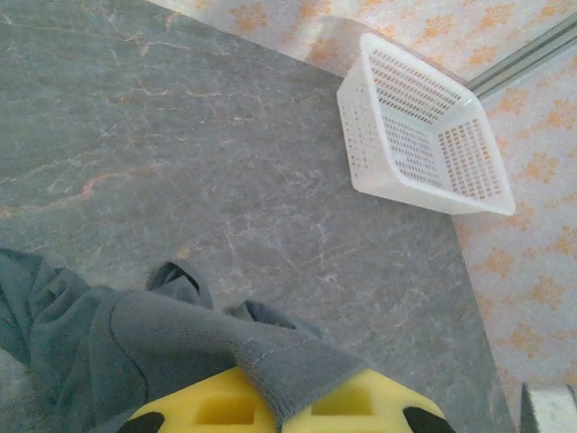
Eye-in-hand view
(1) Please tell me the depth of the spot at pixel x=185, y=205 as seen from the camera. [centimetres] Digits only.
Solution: 43.4
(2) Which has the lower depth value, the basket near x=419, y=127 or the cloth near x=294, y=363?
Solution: cloth
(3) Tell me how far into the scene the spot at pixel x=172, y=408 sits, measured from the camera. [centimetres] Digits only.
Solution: 6.5
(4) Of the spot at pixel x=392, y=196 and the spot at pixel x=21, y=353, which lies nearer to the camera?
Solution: spot at pixel x=21, y=353
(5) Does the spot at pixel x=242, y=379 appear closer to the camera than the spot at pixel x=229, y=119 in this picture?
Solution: Yes
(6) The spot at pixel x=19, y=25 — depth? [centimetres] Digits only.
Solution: 39.2
